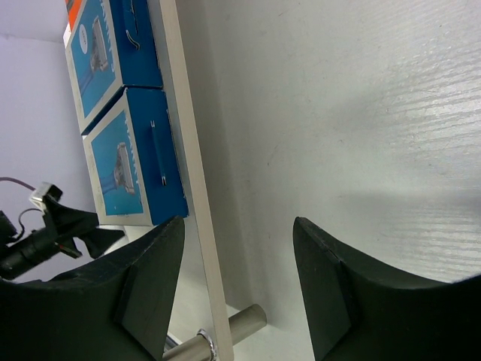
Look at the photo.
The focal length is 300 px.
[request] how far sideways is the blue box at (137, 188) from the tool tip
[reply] 81mm to the left.
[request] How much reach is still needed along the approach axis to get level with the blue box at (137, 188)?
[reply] Roughly 70mm.
